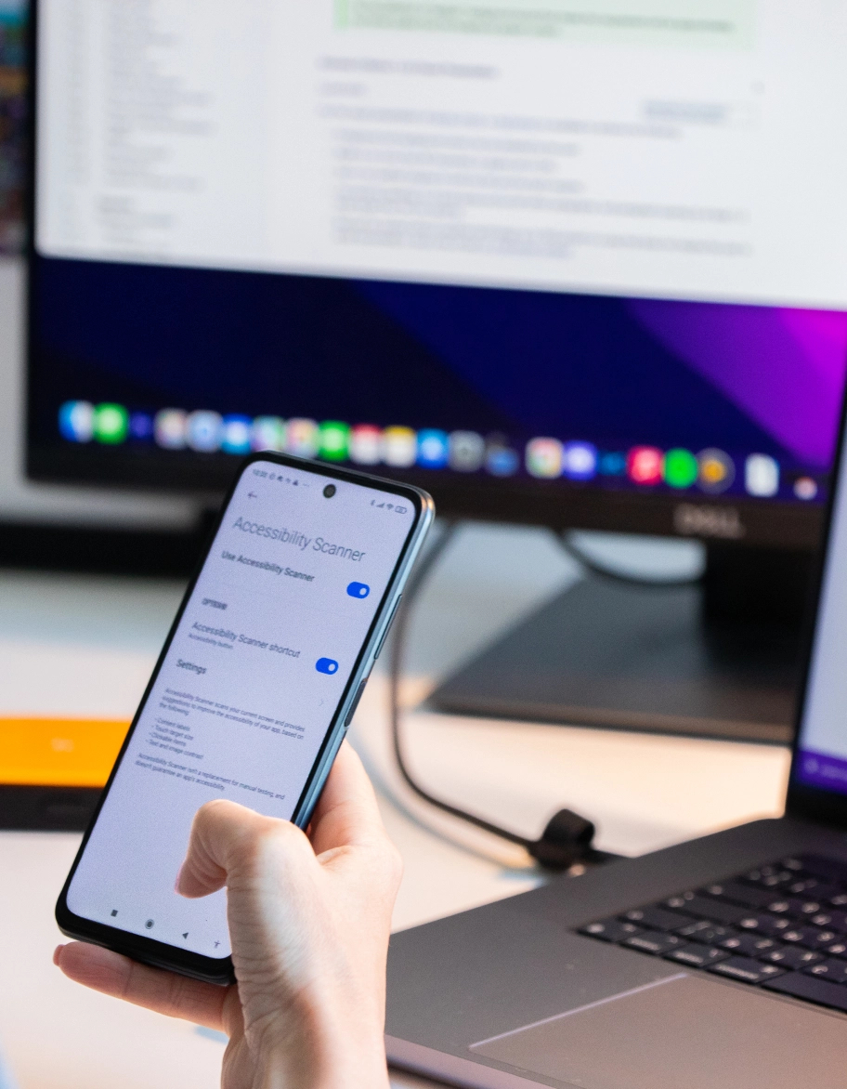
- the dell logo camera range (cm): 87.3
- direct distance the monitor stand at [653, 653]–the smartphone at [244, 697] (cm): 37.4
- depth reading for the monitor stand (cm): 93.1
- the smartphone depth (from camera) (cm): 59.6
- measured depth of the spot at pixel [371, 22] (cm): 86.0
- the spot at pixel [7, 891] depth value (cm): 66.8
